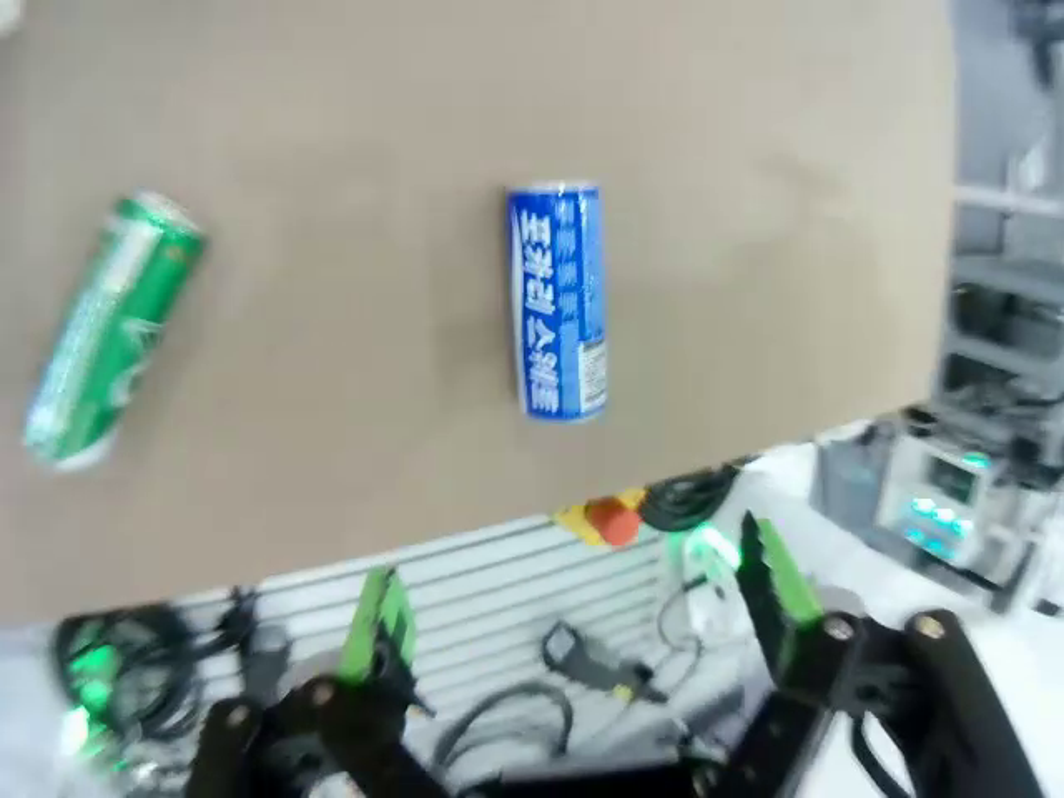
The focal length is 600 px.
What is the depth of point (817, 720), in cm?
7.3
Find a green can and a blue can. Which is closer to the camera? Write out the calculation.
Green can: pixel (108, 330), depth: about 22.2 cm
Blue can: pixel (556, 300), depth: about 31.7 cm
Compare the depths: 22.2 < 31.7
Closer to the camera: green can
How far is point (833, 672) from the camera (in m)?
0.082
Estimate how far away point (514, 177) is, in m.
0.333
